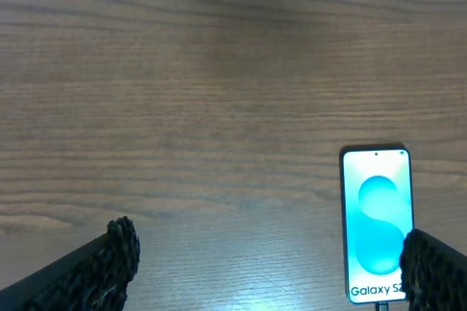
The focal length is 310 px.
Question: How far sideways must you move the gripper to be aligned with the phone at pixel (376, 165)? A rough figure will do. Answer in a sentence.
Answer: Measured sideways from the fingers, the position of the phone at pixel (376, 165) is 11 cm right.

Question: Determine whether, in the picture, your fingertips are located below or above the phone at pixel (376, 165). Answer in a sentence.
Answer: The fingertips appear below the phone at pixel (376, 165) in the picture.

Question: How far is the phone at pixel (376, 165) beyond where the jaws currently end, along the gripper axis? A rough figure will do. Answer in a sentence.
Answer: Looking down the gripper's axis, the fingertips are behind the phone at pixel (376, 165) by 21 cm.

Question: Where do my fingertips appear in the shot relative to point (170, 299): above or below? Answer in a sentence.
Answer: In the shot, the fingertips are above point (170, 299).

